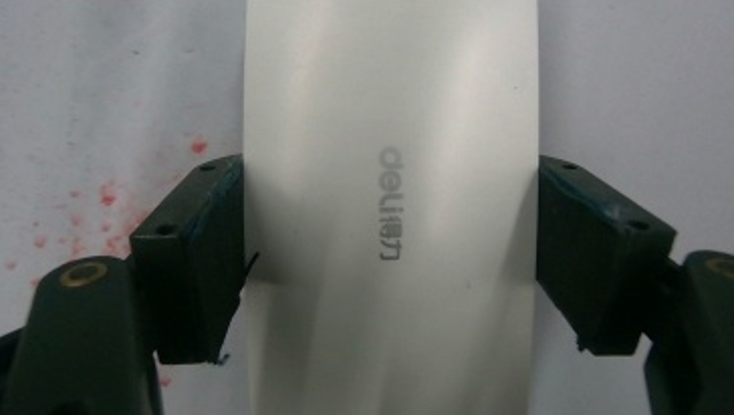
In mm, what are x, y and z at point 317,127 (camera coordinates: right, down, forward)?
(-11, -17, 95)

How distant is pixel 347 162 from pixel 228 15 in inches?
2.66

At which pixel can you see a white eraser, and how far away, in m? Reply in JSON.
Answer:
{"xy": [388, 214], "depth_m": 0.094}

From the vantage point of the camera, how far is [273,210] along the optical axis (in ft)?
0.319

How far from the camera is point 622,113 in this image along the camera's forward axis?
0.419 ft

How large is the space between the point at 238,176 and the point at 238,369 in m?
0.067

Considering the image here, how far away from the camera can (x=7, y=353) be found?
0.202 feet

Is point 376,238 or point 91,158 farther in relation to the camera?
point 91,158

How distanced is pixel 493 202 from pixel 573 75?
0.060 m

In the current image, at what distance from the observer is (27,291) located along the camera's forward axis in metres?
0.136

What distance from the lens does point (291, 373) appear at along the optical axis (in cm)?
9.8

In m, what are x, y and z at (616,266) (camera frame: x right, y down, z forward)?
(0.040, 0.010, 0.070)

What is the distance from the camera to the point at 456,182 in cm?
9.3

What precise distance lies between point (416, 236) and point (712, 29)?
109 mm

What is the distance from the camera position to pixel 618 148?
128 millimetres

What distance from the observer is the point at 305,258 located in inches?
3.78

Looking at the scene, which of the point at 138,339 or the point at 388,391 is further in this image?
the point at 388,391

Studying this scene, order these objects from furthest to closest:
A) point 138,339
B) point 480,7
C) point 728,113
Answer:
point 728,113
point 480,7
point 138,339
